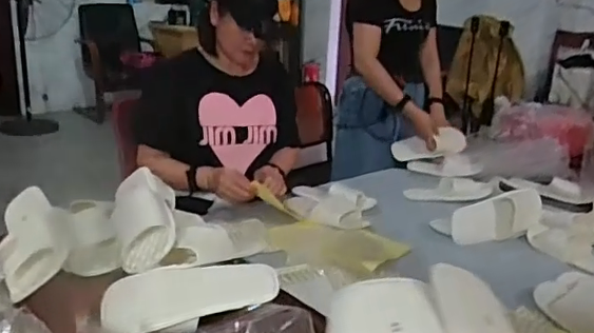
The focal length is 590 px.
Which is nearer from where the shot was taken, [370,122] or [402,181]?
[402,181]

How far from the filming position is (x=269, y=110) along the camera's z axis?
5.618ft

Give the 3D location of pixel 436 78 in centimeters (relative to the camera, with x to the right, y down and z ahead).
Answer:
(54.4, -34.4, 230.6)

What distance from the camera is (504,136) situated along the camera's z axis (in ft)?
7.629

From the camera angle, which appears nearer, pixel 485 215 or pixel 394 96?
pixel 485 215

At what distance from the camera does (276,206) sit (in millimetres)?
1420

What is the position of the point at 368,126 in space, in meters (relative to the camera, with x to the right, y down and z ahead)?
(0.261, -0.144, 2.145)

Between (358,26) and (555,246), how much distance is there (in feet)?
3.349

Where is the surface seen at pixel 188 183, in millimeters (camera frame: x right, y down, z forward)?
(-293, 47, 1582)

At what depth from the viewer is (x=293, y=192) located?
1625 mm

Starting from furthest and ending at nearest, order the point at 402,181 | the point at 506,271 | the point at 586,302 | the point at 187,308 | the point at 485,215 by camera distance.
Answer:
the point at 402,181 → the point at 485,215 → the point at 506,271 → the point at 586,302 → the point at 187,308

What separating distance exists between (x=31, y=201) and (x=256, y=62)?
88.1 cm

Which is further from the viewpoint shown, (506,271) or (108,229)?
(506,271)

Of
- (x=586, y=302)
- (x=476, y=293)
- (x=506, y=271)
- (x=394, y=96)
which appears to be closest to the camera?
(x=476, y=293)

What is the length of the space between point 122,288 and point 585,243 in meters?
1.087

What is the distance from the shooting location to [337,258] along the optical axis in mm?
1271

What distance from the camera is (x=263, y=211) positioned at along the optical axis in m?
1.584

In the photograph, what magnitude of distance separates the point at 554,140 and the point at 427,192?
836 millimetres

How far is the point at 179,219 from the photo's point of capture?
1.026 m

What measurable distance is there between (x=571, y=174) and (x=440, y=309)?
6.149 feet

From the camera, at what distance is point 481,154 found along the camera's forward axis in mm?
2149

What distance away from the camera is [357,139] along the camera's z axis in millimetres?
2191

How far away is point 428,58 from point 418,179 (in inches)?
27.16
